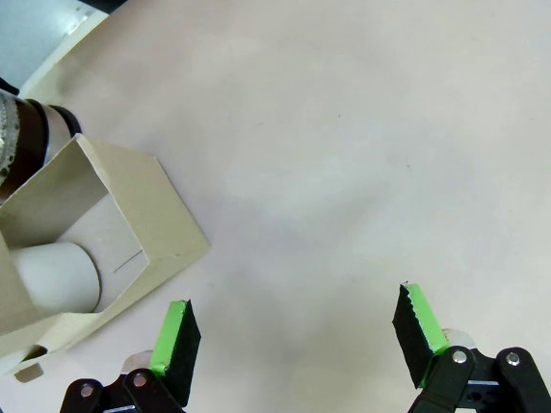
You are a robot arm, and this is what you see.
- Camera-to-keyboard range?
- This photo doesn't show any keyboard.
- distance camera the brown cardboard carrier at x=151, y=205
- The range from the camera to the brown cardboard carrier at x=151, y=205 is 19.6 cm.
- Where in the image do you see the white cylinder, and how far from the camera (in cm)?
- x=59, y=278, 21.3 cm
